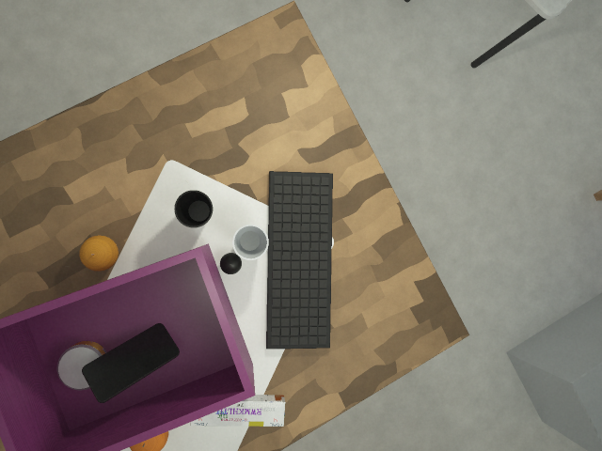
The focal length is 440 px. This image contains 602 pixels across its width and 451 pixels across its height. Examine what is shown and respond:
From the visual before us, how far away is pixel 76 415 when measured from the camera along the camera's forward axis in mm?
849

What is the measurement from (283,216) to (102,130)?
389 millimetres

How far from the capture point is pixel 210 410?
0.718 m

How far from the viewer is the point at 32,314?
2.245 ft

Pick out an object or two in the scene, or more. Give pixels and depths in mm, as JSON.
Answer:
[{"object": "ball", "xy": [230, 263], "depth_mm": 849}, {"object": "box", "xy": [248, 412], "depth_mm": 857}, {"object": "keyboard", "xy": [299, 260], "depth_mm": 896}, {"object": "cup", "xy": [250, 241], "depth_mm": 893}]

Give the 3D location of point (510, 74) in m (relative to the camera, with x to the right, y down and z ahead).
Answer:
(0.865, -0.624, 1.830)

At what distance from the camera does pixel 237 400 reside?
2.375 feet

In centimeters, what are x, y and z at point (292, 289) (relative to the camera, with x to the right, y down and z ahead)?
(-1.8, 13.0, 89.0)

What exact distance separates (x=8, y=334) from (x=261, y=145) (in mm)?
570

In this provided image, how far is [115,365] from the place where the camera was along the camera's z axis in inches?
31.69

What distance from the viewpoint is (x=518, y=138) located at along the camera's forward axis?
183.3cm

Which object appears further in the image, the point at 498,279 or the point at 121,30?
the point at 498,279

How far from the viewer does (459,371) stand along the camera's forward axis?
1.793m

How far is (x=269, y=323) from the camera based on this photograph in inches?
34.92

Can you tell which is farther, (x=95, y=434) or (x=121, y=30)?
(x=121, y=30)

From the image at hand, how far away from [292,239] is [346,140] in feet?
0.776

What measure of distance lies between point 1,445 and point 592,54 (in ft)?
7.783
